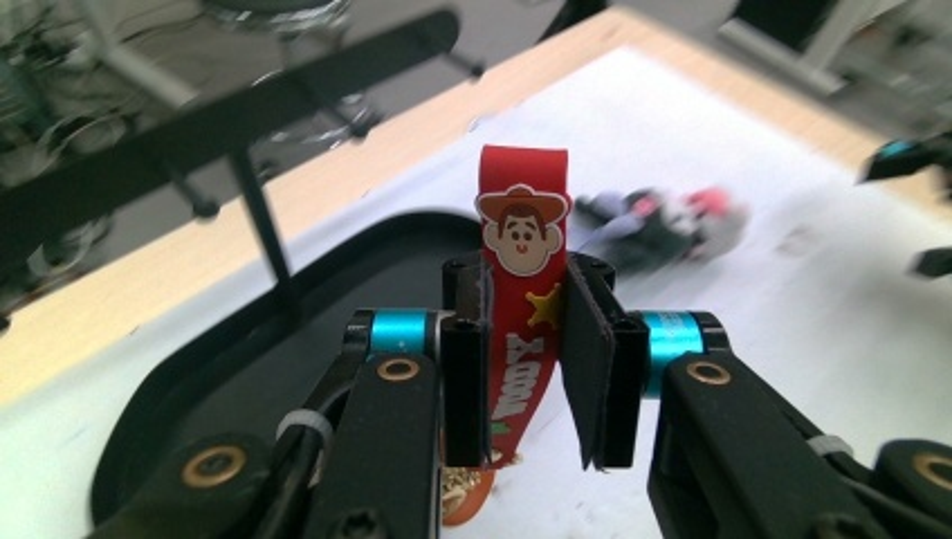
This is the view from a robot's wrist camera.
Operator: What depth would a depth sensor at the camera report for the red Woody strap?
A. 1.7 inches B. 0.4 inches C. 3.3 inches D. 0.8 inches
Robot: C.
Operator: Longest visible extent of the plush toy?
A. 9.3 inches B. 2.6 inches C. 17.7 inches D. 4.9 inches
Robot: D.
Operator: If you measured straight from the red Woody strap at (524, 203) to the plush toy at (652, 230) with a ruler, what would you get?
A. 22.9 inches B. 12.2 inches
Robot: B.
